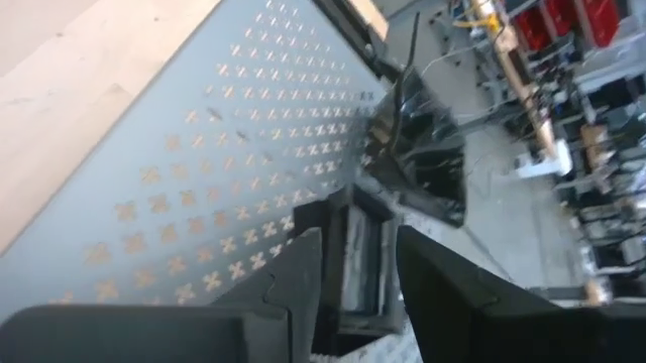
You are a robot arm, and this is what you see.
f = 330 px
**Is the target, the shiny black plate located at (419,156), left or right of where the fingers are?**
right

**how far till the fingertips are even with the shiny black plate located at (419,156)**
14.1 centimetres

